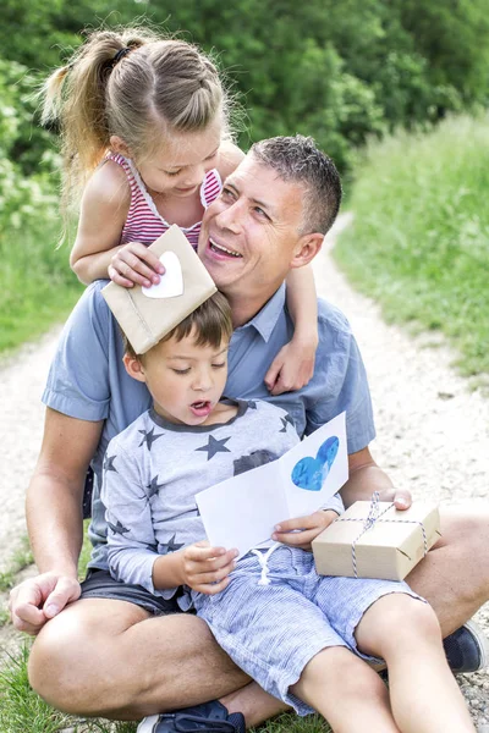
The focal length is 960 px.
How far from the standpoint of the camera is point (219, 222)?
2.59m

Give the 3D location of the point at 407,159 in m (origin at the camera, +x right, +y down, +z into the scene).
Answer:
(2.09, -2.65, 12.26)

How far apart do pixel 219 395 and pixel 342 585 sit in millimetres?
570

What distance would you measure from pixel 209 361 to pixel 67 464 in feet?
1.74

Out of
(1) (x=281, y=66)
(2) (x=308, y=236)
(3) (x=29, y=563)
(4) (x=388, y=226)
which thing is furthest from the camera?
(1) (x=281, y=66)

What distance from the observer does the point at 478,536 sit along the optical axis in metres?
2.51

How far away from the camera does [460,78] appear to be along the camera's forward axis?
2955cm

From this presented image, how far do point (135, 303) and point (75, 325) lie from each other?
30 centimetres

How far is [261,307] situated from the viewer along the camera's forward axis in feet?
9.08

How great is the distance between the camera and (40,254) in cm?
935

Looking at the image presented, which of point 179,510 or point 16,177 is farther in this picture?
point 16,177

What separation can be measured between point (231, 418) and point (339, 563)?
48 centimetres

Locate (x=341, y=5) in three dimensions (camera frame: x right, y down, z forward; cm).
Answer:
(243, -902, 2394)

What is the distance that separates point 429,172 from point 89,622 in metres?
8.46

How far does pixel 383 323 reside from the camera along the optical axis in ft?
21.8

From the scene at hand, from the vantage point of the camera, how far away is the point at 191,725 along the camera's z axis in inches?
88.9

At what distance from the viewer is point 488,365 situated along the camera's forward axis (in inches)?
199

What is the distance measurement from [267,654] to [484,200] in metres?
6.13

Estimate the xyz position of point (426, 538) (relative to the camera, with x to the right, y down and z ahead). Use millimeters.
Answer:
(453, 428, 2391)

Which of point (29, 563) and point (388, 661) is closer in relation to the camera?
point (388, 661)

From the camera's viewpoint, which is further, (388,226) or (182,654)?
(388,226)

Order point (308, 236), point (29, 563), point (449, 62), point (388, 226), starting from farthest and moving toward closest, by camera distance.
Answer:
point (449, 62) > point (388, 226) > point (29, 563) > point (308, 236)

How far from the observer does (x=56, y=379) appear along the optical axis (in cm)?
262
